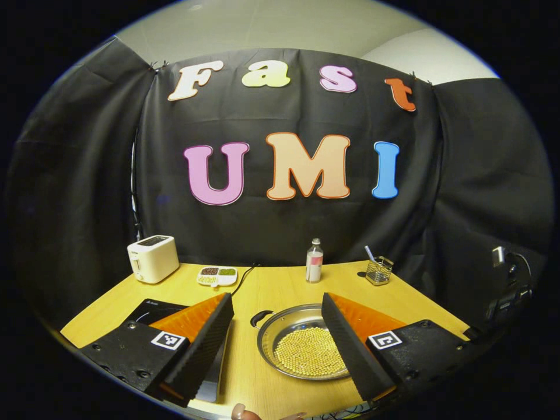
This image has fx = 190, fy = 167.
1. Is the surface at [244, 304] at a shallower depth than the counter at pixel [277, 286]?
Yes
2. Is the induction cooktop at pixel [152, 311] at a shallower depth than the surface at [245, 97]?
Yes
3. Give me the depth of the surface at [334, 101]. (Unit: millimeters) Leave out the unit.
652
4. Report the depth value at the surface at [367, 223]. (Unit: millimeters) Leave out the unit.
771
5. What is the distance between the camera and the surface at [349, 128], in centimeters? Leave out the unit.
66.8
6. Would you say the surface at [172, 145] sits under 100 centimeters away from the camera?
Yes
